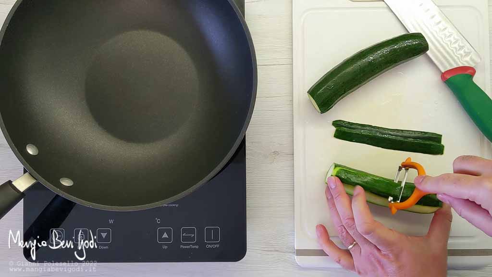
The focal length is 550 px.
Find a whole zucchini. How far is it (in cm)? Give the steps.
Position in the image: (364, 68)
Edges: (310, 99), (423, 36)
Size in the image = sqrt((423 - 310)^2 + (99 - 36)^2) = 129 px
Physical size: about 15.8 cm
Depth = focal length * physical size / size in the image = 550 * 15.8 / 129 = 67.4 cm
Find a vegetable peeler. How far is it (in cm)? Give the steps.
Position in the image: (415, 192)
Edges: (394, 214), (413, 161)
Size in the image = sqrt((413 - 394)^2 + (214 - 161)^2) = 56 px
Physical size: about 6.6 cm
Depth = focal length * physical size / size in the image = 550 * 6.6 / 56 = 64.8 cm
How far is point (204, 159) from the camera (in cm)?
68.7
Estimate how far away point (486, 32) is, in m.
0.70
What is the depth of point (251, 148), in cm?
70.6
